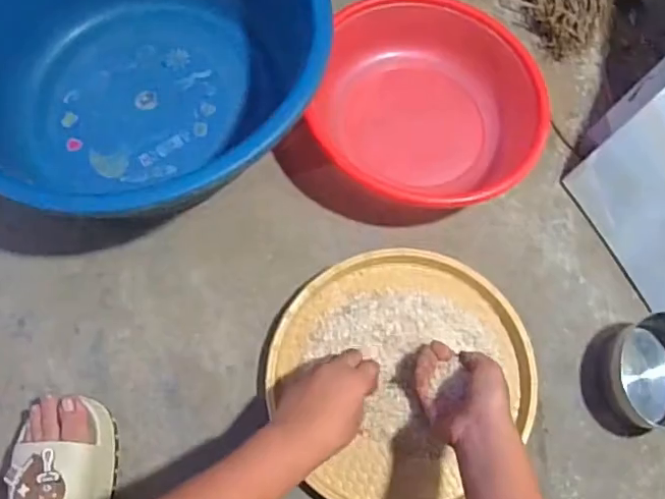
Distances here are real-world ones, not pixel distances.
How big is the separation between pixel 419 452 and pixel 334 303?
17.2 cm

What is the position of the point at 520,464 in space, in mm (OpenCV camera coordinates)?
(149, 163, 454)

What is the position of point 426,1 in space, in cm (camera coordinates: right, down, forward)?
(10.6, -27.8, 65.5)

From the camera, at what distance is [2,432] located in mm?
572

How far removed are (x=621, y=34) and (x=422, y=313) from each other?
496 mm

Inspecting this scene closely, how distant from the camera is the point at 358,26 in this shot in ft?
2.15

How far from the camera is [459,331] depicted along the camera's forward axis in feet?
2.03

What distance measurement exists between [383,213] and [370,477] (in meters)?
0.28

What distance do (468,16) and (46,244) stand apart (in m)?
0.54

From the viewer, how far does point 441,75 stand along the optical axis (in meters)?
0.68

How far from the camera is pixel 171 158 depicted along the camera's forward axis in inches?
26.53

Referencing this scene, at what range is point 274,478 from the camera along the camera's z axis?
43.0 centimetres

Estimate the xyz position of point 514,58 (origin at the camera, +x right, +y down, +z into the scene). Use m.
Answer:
(0.202, -0.217, 0.660)

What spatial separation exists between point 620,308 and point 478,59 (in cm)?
32.2

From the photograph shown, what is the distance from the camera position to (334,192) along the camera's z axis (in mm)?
685

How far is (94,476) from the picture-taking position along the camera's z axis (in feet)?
1.69

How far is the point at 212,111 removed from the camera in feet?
2.30
